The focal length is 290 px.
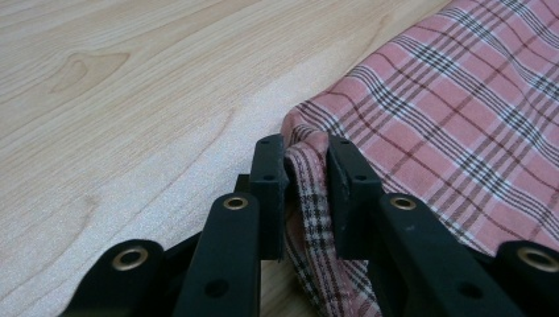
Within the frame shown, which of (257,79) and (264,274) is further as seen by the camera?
(257,79)

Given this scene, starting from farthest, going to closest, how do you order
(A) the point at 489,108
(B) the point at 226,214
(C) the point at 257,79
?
1. (C) the point at 257,79
2. (A) the point at 489,108
3. (B) the point at 226,214

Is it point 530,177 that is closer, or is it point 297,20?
point 530,177

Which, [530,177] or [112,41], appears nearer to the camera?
[530,177]

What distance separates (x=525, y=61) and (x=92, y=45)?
0.697ft

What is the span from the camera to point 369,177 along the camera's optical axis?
0.243 feet

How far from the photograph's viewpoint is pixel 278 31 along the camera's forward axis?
0.520ft

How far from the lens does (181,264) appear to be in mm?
66

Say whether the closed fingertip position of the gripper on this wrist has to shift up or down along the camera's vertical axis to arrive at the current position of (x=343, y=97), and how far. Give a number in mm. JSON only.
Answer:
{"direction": "up", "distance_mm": 31}

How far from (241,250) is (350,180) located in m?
0.033

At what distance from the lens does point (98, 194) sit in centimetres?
10.6

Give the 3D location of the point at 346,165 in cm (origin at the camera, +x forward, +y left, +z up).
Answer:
(7.9, -1.8, -0.2)

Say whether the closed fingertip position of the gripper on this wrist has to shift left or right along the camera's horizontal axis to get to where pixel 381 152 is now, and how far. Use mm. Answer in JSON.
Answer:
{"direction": "right", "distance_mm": 27}

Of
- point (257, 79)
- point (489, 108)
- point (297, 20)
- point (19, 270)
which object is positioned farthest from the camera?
point (297, 20)

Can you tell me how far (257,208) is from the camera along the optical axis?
0.069 meters

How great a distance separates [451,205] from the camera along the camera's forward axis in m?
0.096

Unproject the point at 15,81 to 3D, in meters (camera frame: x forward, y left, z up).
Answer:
(0.130, 0.121, 0.036)

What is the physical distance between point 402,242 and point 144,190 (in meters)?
0.092

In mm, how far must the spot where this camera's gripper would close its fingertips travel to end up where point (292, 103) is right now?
39

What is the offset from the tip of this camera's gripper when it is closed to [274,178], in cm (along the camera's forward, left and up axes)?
(-3.8, 1.1, 0.2)

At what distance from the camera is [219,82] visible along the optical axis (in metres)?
0.137

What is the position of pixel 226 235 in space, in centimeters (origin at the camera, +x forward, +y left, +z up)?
(6.1, 1.1, -1.6)

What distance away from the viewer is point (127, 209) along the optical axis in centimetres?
10.4

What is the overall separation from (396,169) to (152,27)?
5.67 inches

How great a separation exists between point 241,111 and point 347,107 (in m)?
0.047

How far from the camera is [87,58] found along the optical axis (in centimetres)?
14.0

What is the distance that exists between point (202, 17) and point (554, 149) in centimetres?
17.6
